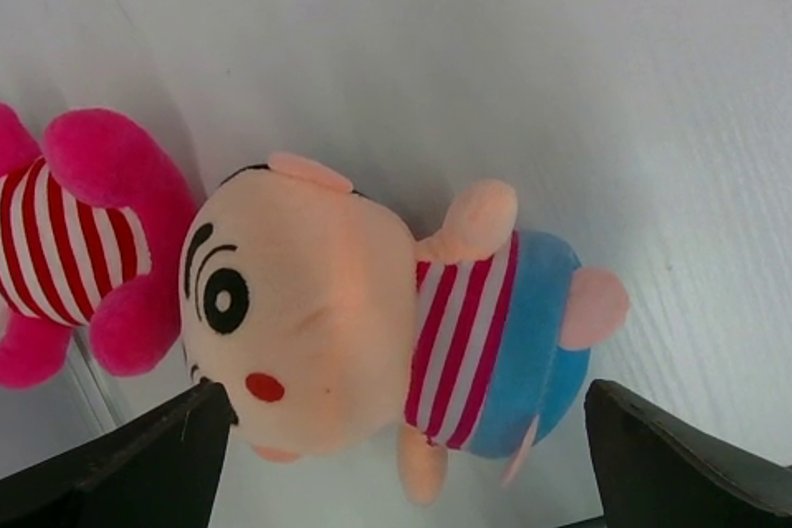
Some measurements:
Question: What is the forward (approach-axis) distance from the jaw tips to the peach-headed doll seen at (359, 323) in m? Reply in plain English.
Answer: Looks like 0.058 m.

Question: Is the tool tip left of the peach-headed doll seen at (359, 323)?
Answer: Nope

Question: I need the distance from the fingertips to the white-headed doll seen at (14, 249). (Unit: m) Reply in plain English.
Answer: roughly 0.216 m

